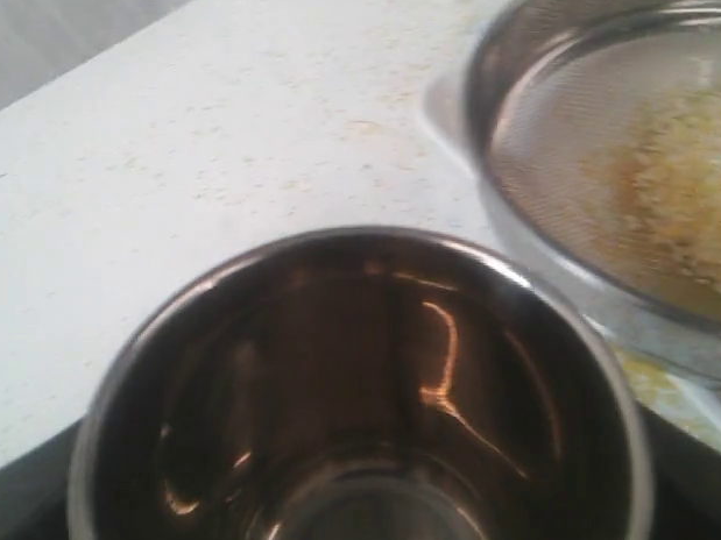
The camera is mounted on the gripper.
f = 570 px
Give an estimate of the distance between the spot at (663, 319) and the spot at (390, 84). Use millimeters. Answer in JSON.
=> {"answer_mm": 217}
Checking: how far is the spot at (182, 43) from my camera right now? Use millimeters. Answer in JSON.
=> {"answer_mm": 421}
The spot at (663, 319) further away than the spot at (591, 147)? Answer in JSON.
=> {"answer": false}
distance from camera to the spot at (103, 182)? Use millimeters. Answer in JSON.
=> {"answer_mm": 356}
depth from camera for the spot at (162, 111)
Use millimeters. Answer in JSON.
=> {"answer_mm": 381}
